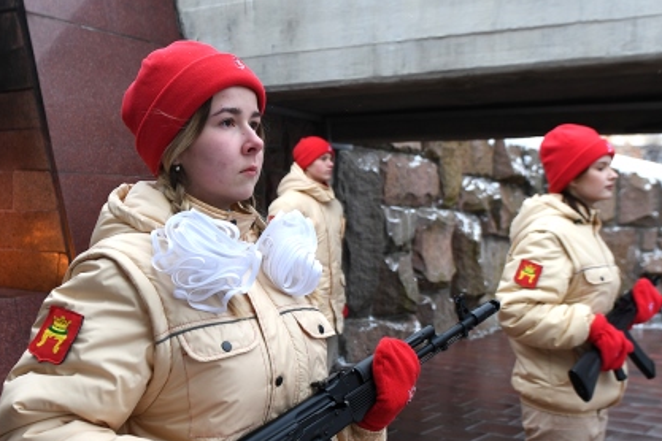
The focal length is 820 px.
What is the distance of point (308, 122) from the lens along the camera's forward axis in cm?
719

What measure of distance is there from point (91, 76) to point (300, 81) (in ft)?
4.54

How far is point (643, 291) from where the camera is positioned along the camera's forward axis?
3.76 meters

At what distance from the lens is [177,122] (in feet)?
5.65

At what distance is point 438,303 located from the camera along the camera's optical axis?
34.1 ft

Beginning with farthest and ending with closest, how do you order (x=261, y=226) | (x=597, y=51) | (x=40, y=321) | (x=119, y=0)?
(x=119, y=0), (x=597, y=51), (x=261, y=226), (x=40, y=321)

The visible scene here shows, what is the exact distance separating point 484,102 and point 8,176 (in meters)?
3.41

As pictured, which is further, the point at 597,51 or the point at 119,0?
the point at 119,0

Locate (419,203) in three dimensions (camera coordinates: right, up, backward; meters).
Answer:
(1.04, 0.19, -9.97)

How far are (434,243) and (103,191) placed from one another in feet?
19.5

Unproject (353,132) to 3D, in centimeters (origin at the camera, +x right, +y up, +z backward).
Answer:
(19, 78, -743)

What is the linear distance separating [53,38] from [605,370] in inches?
140

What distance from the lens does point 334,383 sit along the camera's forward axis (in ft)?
6.05

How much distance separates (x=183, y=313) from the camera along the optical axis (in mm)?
1600

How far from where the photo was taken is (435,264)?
403 inches

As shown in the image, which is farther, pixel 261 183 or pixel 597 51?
pixel 261 183

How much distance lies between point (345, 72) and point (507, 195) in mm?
7632

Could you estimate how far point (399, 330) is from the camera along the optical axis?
9082mm

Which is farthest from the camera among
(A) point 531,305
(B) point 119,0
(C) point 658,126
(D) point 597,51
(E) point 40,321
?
(C) point 658,126

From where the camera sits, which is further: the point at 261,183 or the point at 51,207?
the point at 261,183

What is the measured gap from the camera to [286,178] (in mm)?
6549

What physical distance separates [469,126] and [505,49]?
207 centimetres

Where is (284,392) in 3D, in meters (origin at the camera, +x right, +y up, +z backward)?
(-0.10, -0.37, -1.76)
